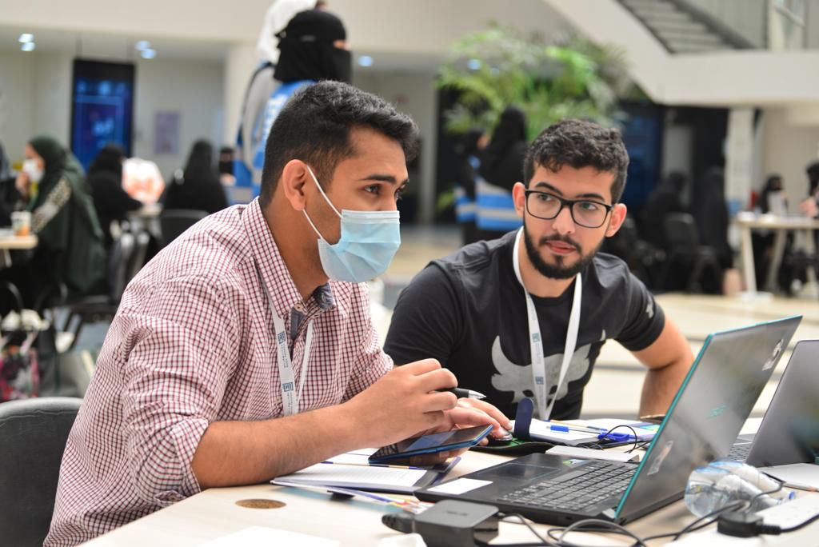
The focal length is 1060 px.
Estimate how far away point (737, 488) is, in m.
1.52
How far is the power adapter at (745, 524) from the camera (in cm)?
141.9
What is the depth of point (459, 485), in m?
1.57
